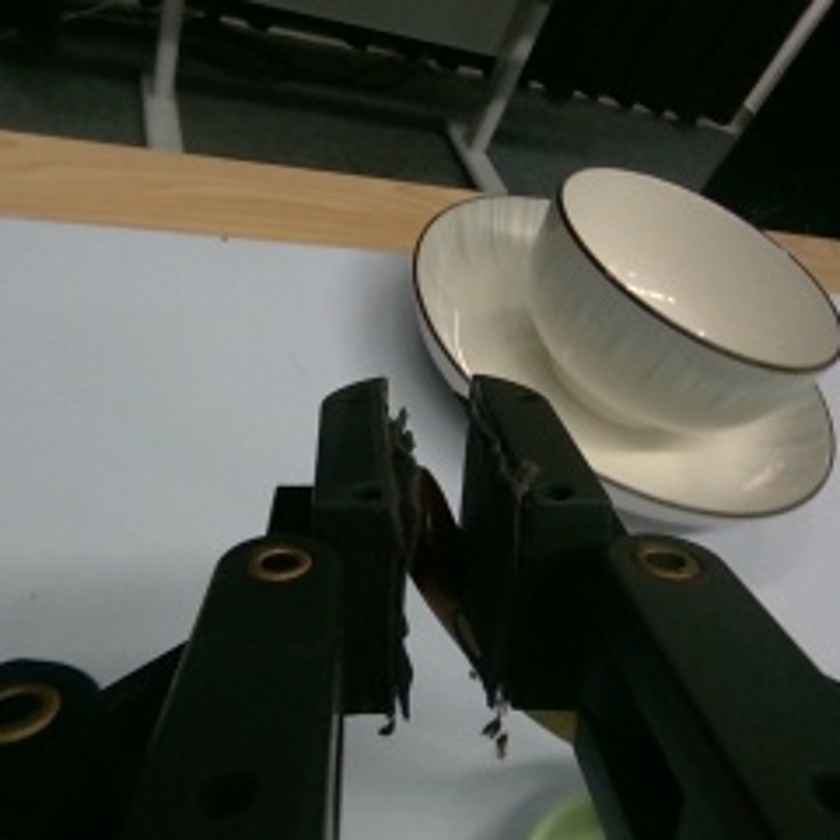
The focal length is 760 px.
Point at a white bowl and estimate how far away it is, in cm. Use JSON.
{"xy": [659, 243], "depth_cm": 31.5}
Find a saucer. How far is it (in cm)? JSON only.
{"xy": [747, 470], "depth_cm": 29.2}
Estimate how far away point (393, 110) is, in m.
1.958
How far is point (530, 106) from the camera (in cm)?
224.4
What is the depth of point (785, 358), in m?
0.278
